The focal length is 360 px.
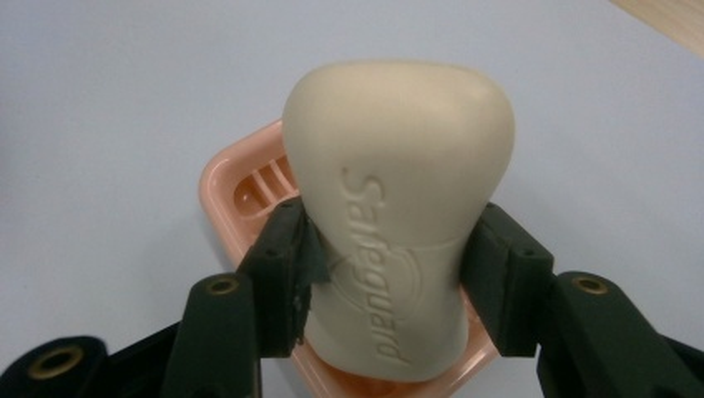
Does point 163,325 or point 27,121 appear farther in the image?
point 27,121

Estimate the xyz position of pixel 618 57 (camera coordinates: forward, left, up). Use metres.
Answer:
(0.212, -0.158, 0.084)

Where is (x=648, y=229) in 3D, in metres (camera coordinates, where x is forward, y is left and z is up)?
(0.168, -0.139, -0.015)

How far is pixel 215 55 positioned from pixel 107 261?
128mm

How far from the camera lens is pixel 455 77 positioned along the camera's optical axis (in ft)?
0.238

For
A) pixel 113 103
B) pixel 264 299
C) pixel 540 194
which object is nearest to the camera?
pixel 264 299

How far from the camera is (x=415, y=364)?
0.094 m

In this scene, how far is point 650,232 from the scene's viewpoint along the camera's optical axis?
6.59 inches

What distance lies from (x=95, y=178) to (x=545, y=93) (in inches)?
9.59

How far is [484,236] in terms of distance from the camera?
0.083 meters

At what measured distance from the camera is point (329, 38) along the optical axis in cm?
21.9

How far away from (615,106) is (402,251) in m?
0.188

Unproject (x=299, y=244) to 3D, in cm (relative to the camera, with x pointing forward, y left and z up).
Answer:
(8.4, 1.2, -1.1)

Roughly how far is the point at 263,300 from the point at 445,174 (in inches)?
1.75

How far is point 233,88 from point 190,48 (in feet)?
0.143

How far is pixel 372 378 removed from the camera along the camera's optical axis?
106 mm

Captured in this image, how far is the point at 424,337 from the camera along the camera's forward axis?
0.091 metres

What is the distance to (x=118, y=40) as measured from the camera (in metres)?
0.220

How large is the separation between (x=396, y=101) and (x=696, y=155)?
20.4cm

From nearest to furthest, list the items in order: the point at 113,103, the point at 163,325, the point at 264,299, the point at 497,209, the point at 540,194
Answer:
1. the point at 264,299
2. the point at 497,209
3. the point at 163,325
4. the point at 540,194
5. the point at 113,103

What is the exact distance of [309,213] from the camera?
89 millimetres

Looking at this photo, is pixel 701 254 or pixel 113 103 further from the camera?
pixel 113 103

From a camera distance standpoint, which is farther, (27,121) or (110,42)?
(110,42)
